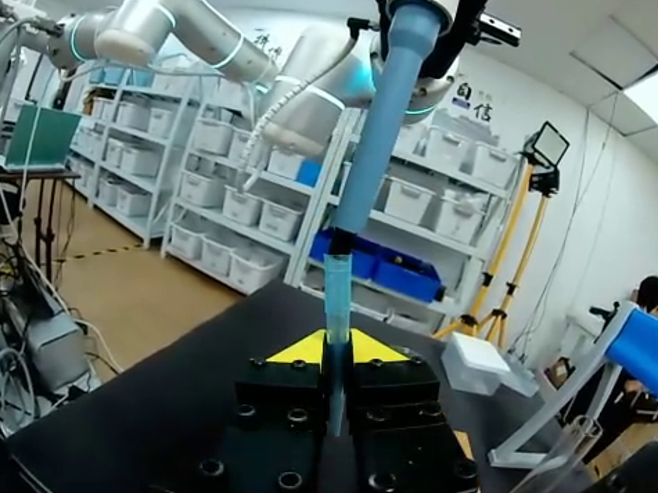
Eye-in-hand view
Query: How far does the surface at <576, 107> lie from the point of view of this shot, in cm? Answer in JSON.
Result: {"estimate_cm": 173.9}
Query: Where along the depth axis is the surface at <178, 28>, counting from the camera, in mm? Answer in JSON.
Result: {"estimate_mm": 377}
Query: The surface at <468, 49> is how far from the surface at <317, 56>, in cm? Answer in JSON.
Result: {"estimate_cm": 252.4}
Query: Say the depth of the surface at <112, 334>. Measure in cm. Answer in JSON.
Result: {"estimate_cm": 116.3}
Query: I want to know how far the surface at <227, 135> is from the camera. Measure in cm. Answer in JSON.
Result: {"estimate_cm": 195.1}
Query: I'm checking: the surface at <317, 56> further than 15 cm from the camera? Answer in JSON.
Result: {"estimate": true}
